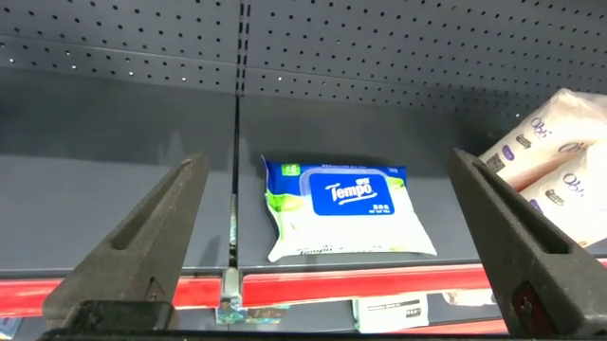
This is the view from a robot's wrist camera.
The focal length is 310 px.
Query: What depth would a depth sensor at the camera report for the spot at (233, 39)?
Result: ~432 mm
Query: i need the depth for the spot at (367, 197)
Result: ~355 mm
Query: Camera-to-spot at (401, 202) range?
Result: ~367 mm
Query: how much farther is the spot at (239, 71) compared to the spot at (115, 125)
Result: ~67 mm
